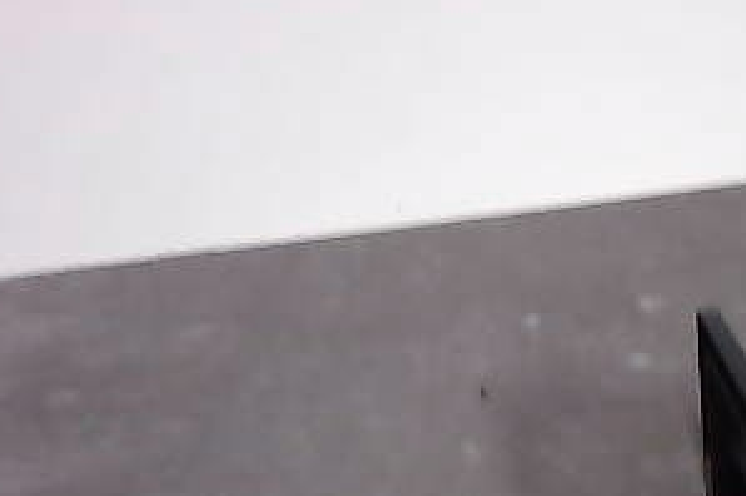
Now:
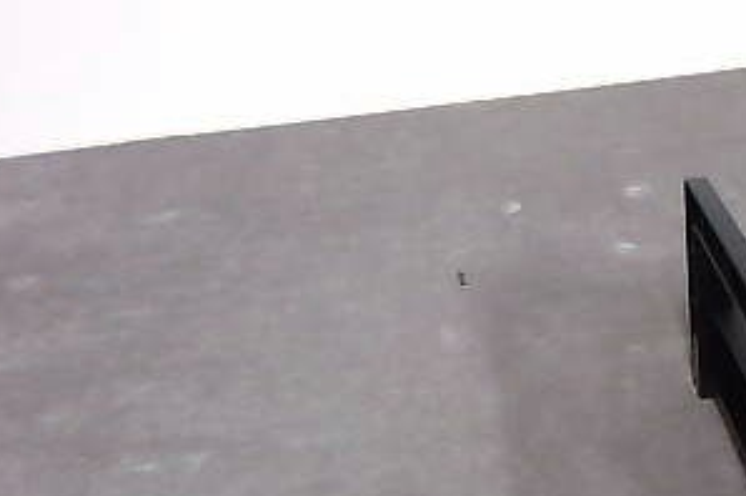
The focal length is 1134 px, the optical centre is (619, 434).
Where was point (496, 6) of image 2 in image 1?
[515, 128]
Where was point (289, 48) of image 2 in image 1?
[317, 169]
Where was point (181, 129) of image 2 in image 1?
[213, 244]
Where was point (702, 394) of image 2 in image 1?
out of view
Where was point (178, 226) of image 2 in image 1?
[211, 341]
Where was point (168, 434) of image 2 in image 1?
out of view
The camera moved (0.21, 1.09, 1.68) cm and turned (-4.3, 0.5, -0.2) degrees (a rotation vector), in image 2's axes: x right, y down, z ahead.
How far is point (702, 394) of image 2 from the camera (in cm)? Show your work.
Match in image 1: out of view, so can't triangulate
Depth ≈ 40.9 cm
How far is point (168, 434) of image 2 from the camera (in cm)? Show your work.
Match in image 1: out of view, so can't triangulate
Depth ≈ 41.7 cm
